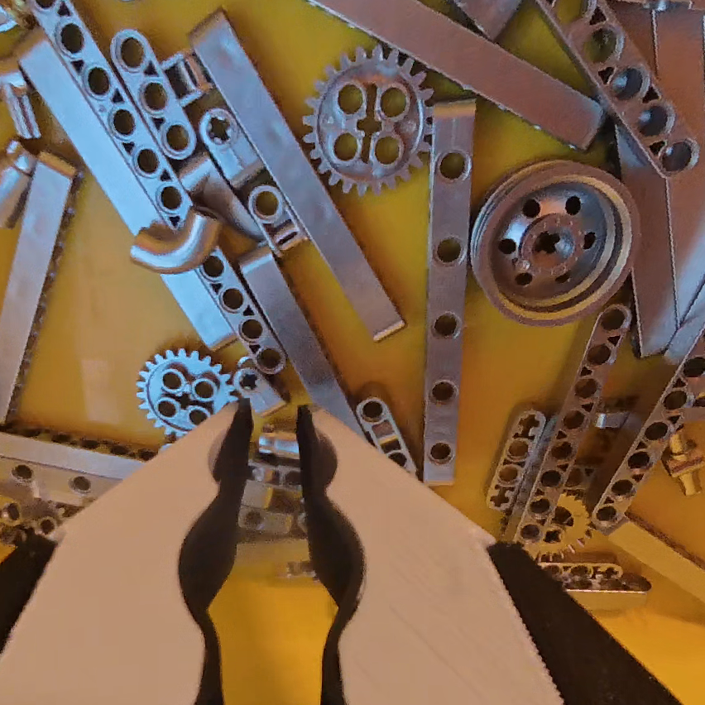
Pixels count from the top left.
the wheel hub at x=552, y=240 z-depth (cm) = 14.9
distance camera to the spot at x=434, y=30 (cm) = 13.5
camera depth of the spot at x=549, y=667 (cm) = 7.4
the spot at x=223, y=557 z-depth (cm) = 9.9
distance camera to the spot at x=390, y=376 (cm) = 16.7
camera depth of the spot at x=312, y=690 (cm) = 16.3
